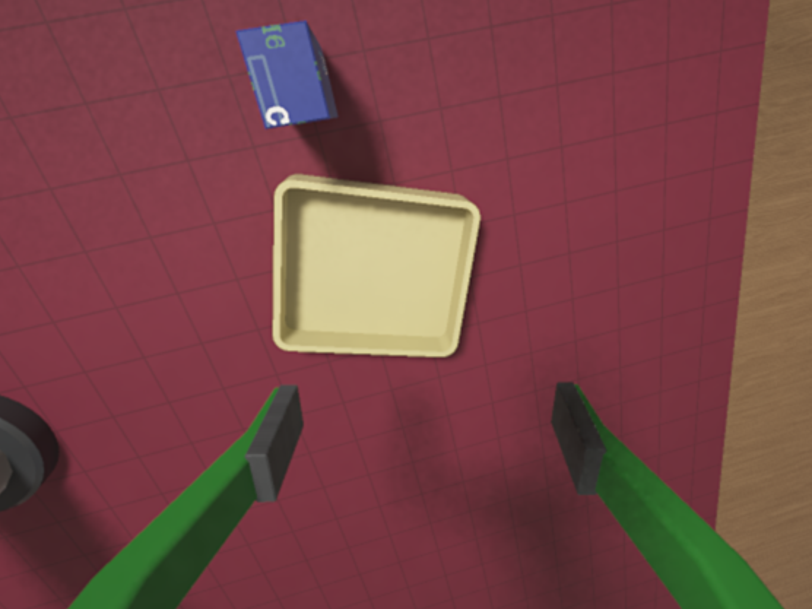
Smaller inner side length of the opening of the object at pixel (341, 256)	10.1 centimeters
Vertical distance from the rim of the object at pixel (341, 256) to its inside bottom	2.2 centimeters
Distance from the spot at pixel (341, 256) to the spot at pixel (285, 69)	13.0 centimeters
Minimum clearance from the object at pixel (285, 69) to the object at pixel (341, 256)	2.9 centimeters
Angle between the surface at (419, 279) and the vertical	90 deg
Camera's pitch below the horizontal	66 deg
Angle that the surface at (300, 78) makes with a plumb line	90 deg
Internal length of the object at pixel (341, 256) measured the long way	11.4 centimeters
